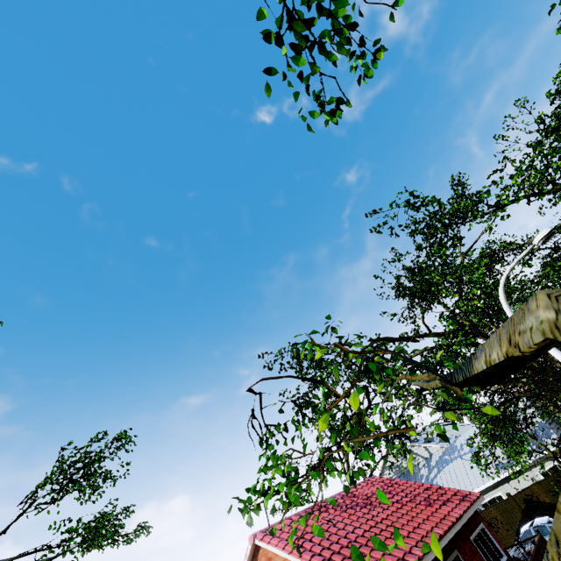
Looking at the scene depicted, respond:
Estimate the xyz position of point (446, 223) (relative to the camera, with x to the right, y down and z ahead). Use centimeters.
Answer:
(742, -252, 1252)

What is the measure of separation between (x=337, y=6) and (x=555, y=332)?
2963 mm

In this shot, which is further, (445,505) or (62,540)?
(62,540)

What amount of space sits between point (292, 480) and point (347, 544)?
38.1 feet

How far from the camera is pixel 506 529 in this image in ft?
62.3

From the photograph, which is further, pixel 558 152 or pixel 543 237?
pixel 543 237

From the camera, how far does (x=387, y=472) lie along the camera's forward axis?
97.9 ft

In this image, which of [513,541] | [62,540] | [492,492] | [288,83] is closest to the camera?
[288,83]

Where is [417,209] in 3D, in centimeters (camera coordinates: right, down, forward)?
(581, -303, 1188)

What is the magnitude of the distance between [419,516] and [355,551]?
15424 mm

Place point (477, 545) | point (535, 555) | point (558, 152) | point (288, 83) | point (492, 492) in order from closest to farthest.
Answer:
point (288, 83), point (558, 152), point (535, 555), point (477, 545), point (492, 492)

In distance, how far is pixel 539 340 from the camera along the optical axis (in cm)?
78

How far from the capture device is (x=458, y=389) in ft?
4.75

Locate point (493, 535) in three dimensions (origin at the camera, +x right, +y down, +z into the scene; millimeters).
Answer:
(10692, 12809, 14109)

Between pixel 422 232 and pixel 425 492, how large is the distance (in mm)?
14590

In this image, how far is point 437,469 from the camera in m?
25.5

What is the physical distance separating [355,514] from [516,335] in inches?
685

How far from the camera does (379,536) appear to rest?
11.6 m

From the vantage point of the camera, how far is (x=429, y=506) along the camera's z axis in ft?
46.3

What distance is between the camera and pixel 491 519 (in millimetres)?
19641

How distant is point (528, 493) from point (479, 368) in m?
27.1

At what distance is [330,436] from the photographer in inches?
122

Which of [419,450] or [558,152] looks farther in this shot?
[419,450]
